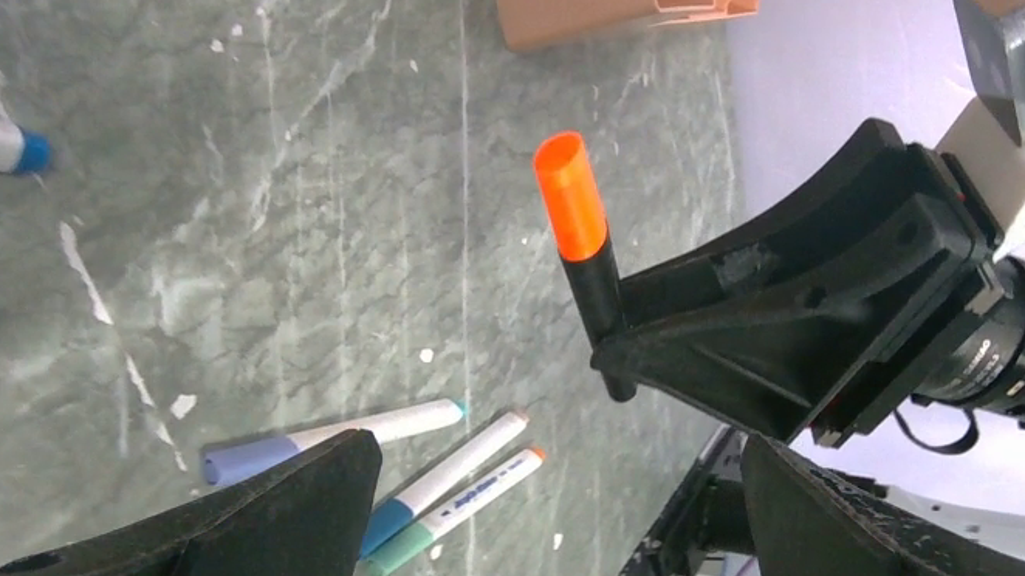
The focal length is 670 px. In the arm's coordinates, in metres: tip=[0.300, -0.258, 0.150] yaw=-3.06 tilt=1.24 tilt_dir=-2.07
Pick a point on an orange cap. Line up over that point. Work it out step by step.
Orange cap: at (564, 172)
Going straight down, the gripper lands at: (208, 420)
Gap right in the image ≈ 0.042 m
Gap up in the image ≈ 0.078 m
Image right, in the arm's axes = (cos(yaw), sin(yaw)) = (cos(-3.06), sin(-3.06)) = (-0.997, -0.082)
Image up, in the arm's axes = (-sin(yaw), cos(yaw)) = (0.082, -0.997)
Move = gap right × image right + gap up × image up = 0.042 × (-0.997, -0.082) + 0.078 × (0.082, -0.997) = (-0.035, -0.081) m
Target = tip + move = (0.300, -0.258) + (-0.035, -0.081) = (0.265, -0.339) m
Length of the move = √((-0.035)² + (-0.081)²) = 0.088 m
Lined up before moving (within 0.02 m)? 0.088 ≥ 0.02, so no
